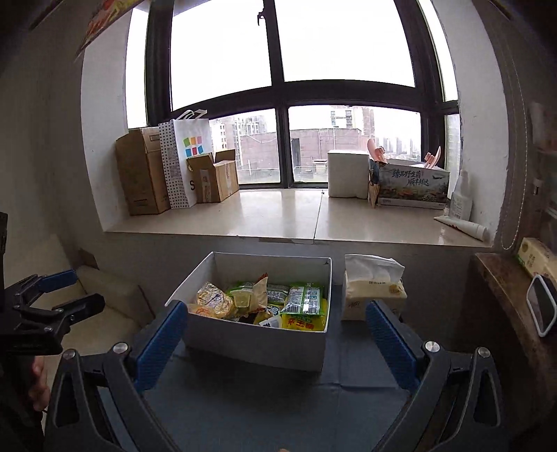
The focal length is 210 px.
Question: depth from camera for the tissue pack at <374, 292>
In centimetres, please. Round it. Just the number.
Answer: 39

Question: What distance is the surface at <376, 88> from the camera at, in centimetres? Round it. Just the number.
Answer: 70

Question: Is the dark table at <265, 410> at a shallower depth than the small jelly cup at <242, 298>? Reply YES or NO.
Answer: YES

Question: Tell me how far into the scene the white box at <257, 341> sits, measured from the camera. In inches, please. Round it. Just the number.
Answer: 12

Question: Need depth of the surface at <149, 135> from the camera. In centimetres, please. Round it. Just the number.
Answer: 72

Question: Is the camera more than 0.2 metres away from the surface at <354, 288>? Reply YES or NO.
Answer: YES

